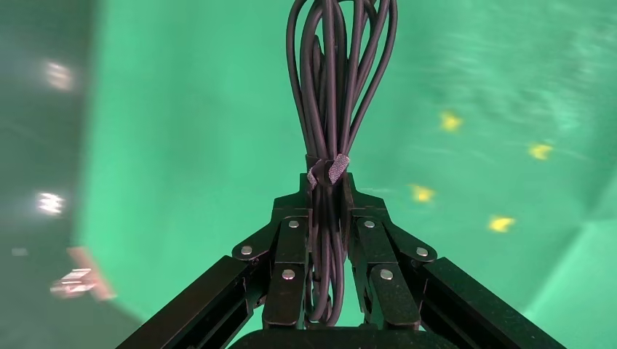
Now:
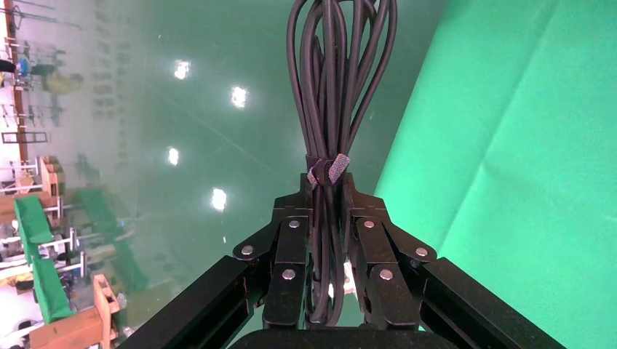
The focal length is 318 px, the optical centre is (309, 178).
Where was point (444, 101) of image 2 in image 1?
[137, 21]
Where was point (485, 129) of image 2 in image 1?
[188, 55]
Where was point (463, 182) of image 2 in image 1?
[180, 131]
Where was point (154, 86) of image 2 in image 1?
out of view
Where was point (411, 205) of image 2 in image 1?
[134, 171]
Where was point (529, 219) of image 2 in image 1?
[251, 166]
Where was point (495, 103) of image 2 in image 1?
[190, 19]
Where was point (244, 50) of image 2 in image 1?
out of view
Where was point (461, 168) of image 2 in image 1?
[174, 111]
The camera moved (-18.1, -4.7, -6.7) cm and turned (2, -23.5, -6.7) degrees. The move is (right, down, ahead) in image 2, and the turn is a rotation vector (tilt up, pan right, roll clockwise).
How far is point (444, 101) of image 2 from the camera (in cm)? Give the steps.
Match in image 1: (137, 21)
Lens distortion: small
With the camera's turn undone = (137, 21) rotated by (-2, 23.5, 6.7) degrees = (299, 41)
Parallax in x = 299 - 444 = -145 px
Pixels from centre = 299 - 309 = -10 px
Depth = (focal length * move right - pixels from centre * move ahead) / parallax = (318 * (-18.1) - (-10) * (-6.7)) / (-145) = (-5755.8 - 67) / (-145) = -5822.8 / (-145) = 40.2 cm
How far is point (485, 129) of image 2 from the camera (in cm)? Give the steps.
Match in image 1: (188, 55)
Lens distortion: small
With the camera's turn undone = (188, 55) rotated by (-2, 23.5, 6.7) degrees = (337, 69)
Parallax in x = 337 - 485 = -148 px
Pixels from centre = 337 - 309 = 28 px
Depth = (focal length * move right - pixels from centre * move ahead) / parallax = (318 * (-18.1) - 28 * (-6.7)) / (-148) = (-5755.8 - (-187.6)) / (-148) = -5568.2 / (-148) = 37.6 cm
